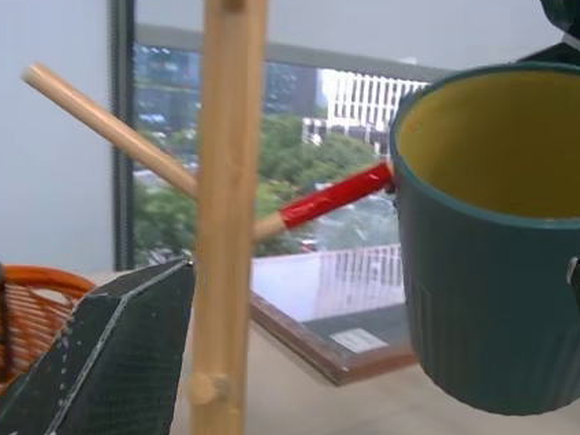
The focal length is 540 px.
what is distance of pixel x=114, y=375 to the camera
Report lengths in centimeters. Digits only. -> 6.8
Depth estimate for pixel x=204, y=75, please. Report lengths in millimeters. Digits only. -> 172
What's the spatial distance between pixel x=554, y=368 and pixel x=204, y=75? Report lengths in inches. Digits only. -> 5.7
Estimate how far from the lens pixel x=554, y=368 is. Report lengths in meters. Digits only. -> 0.163
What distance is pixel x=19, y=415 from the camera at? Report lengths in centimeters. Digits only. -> 5.9
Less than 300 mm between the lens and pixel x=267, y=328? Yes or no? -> no
